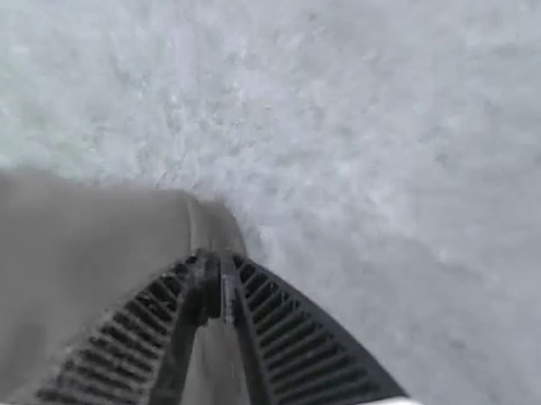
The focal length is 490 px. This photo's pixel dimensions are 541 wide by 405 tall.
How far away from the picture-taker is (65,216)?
0.585ft

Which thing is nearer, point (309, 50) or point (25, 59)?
point (25, 59)

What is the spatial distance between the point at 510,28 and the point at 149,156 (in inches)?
6.67

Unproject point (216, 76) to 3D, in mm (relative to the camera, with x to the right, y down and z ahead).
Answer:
(-21, -50, 196)

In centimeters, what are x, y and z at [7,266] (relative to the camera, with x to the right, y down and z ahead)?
(-9.3, 2.3, 17.2)

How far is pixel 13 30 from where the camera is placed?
0.595 ft

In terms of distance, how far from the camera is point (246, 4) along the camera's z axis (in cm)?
20.2

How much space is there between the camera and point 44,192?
178 millimetres

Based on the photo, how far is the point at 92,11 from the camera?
0.188m

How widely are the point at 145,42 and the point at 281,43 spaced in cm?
5.4

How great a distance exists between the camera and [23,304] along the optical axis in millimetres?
172

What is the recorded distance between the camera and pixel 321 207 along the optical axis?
19.9 cm

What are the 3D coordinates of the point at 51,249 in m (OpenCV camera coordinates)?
(-0.079, 0.017, 0.176)

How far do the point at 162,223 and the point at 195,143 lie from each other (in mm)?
33

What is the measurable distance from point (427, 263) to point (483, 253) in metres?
0.025

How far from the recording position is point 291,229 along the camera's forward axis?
19.6 centimetres

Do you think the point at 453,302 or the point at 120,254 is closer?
the point at 120,254

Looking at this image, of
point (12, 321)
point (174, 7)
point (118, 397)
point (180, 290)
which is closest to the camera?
point (118, 397)

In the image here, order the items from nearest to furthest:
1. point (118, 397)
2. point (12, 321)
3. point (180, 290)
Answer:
point (118, 397)
point (180, 290)
point (12, 321)

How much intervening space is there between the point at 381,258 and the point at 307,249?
31 millimetres

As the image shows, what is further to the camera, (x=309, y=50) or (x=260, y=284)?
(x=309, y=50)

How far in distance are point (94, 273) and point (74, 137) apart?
0.168 ft

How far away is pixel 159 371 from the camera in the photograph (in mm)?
90
